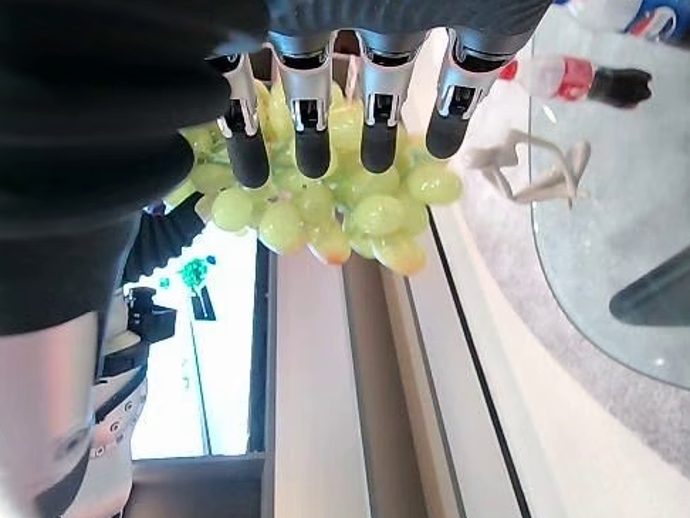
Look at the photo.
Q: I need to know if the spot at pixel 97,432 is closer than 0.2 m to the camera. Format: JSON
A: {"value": false}
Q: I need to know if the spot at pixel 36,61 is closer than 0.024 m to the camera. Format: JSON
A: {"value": false}
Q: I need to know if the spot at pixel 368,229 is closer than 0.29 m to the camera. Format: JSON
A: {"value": true}
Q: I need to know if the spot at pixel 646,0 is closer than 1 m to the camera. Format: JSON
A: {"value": true}
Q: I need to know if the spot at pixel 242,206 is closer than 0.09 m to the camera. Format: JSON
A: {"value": false}
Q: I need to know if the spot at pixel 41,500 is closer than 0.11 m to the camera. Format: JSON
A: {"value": false}
